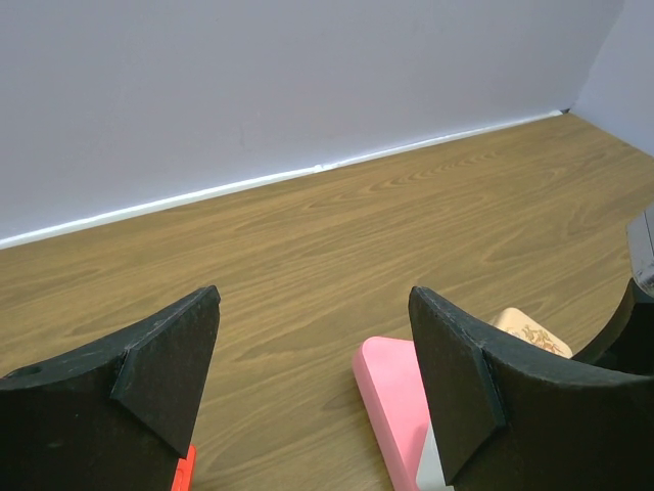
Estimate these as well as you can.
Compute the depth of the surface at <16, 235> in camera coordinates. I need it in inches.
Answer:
Around 17.4 inches
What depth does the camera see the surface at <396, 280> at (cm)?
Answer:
Around 42.8 centimetres
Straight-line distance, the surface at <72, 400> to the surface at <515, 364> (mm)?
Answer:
Around 78 millimetres
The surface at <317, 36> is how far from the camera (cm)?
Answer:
Around 46.0 centimetres
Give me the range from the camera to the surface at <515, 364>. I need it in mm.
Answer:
Around 75 millimetres
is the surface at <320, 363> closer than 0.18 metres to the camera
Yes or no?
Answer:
No
